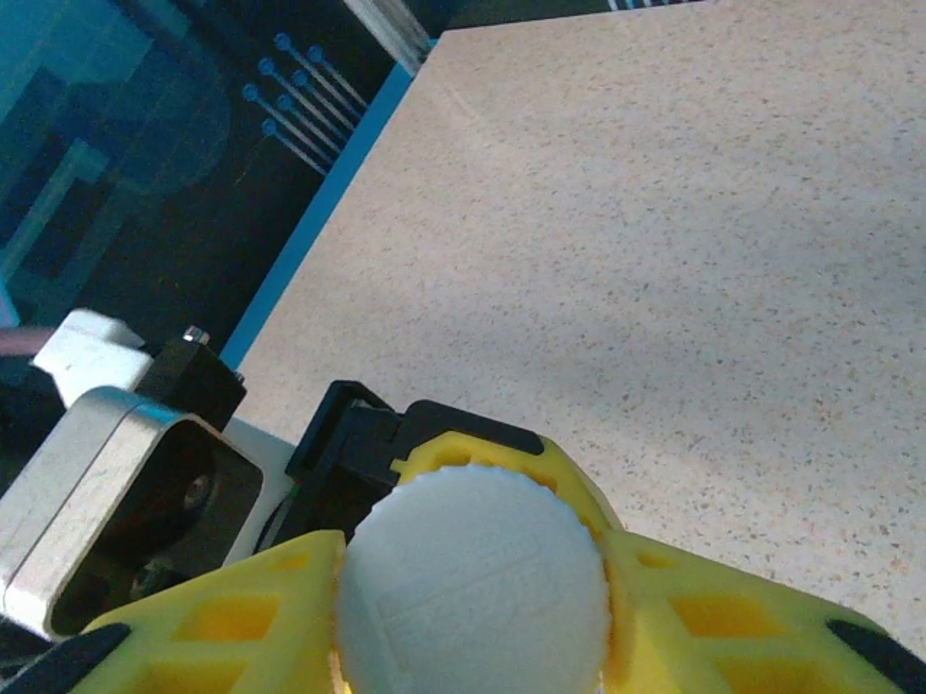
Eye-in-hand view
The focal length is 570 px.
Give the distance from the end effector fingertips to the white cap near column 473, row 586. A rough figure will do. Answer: The white cap near column 473, row 586 is 0.02 metres away.
